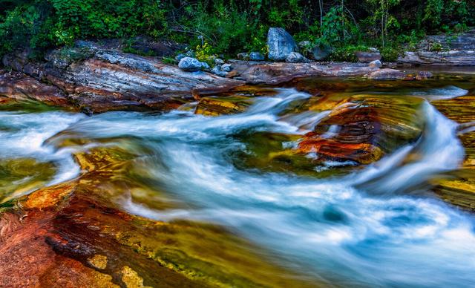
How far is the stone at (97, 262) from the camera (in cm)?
199.3
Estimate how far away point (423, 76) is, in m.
7.582
